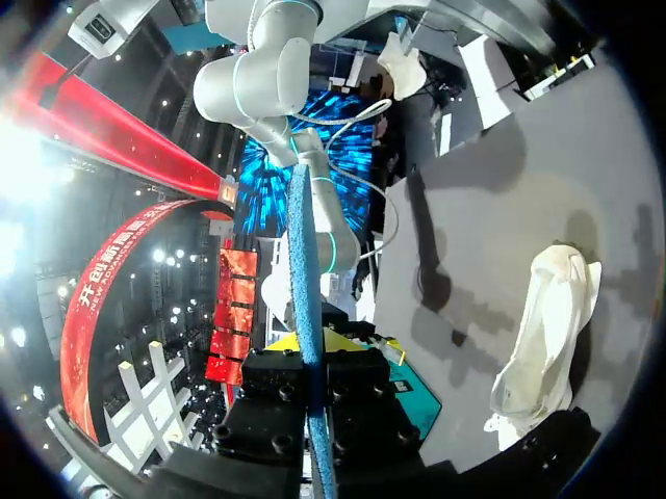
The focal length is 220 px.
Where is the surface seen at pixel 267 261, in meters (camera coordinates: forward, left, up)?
(6.600, 1.764, -0.387)

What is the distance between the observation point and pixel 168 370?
372.9 cm

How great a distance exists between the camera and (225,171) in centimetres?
656.2

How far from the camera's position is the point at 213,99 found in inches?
9.67

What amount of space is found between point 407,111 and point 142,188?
5.337 meters

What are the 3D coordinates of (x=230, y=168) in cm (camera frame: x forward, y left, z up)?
(669.7, 324.7, 273.2)

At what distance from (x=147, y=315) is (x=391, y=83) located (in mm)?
6616

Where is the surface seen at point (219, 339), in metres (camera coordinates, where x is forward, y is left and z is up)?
(5.995, 3.378, -2.878)

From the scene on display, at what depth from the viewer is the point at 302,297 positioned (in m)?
0.080

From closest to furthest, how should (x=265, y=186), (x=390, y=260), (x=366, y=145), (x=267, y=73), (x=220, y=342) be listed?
1. (x=267, y=73)
2. (x=390, y=260)
3. (x=265, y=186)
4. (x=366, y=145)
5. (x=220, y=342)

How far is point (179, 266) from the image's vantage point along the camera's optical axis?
16.095ft

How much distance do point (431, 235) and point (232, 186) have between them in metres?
7.182

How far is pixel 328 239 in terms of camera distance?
1.457ft

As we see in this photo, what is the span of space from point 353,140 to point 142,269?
4.828 meters

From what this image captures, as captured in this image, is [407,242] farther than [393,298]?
No

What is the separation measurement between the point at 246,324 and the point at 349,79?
722.2 cm

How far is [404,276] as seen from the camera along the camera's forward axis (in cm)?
70.7

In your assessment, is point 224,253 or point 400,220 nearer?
point 400,220

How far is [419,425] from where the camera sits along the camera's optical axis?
354 millimetres

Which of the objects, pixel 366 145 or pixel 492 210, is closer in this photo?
pixel 492 210

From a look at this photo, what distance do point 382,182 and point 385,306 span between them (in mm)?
2470

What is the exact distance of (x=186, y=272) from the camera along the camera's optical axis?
525.1cm

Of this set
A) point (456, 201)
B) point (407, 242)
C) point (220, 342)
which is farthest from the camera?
point (220, 342)
